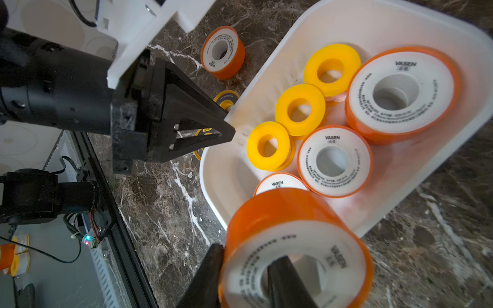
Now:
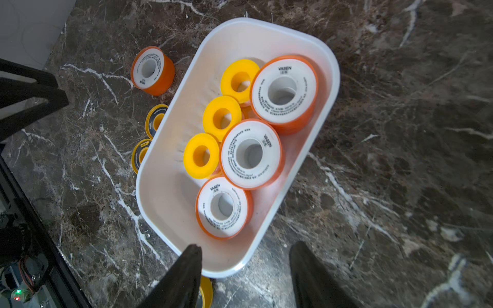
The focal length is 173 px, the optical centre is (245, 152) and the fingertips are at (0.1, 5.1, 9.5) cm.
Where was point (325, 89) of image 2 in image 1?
[466, 102]
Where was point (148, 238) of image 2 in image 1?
[199, 222]
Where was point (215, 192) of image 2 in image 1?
[275, 188]
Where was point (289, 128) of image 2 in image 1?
[395, 141]
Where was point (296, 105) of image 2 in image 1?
[413, 115]
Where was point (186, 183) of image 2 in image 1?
[243, 170]
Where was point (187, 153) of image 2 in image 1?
[251, 138]
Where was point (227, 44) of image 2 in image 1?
[325, 24]
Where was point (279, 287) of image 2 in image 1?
out of view
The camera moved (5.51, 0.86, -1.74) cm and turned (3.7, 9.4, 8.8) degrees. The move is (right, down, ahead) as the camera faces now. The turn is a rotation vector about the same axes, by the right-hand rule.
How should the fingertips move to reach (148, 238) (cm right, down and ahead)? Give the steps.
Match in image 1: (199, 222)
Lens distortion: small
With the camera's turn undone = (199, 222) rotated by (-3.7, -9.4, -8.8) degrees = (179, 249)
Parallax in x = 179 − 148 = 31 px
Pixels from centre = 179 − 245 = -66 px
Depth = (focal length × move right − pixels from centre × move ahead) ÷ parallax = (173 × 5.51 − (-66) × (-1.74)) ÷ 31 = (953.23 − 114.84) ÷ 31 = 838.39 ÷ 31 = 27.0 cm
Right of the camera ≈ -15.3 cm
Down from the camera ≈ 12.5 cm
Offset = (right, down, depth) − fingertips = (-15.3, 12.5, 27.0) − (0.1, 5.1, 9.5) = (-15.4, 7.4, 17.5) cm
Would the fingertips close on that exact spot? no
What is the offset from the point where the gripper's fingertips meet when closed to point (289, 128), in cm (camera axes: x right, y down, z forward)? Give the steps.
Match in image 1: (395, 141)
Lens distortion: small
With the camera's turn undone = (395, 141) rotated by (-3.7, -9.4, -8.8) degrees = (348, 135)
Parallax in x = 348 − 289 = 59 px
Pixels from centre = 348 − 245 = 103 px
Depth = (focal length × move right − pixels from centre × move ahead) ÷ parallax = (173 × 5.51 − 103 × (-1.74)) ÷ 59 = (953.23 − (-179.22)) ÷ 59 = 1132.45 ÷ 59 = 19.2 cm
Right of the camera ≈ 4.9 cm
Down from the camera ≈ -2.5 cm
Offset = (right, down, depth) − fingertips = (4.9, -2.5, 19.2) − (0.1, 5.1, 9.5) = (4.8, -7.6, 9.7) cm
Would the fingertips close on that exact spot? no
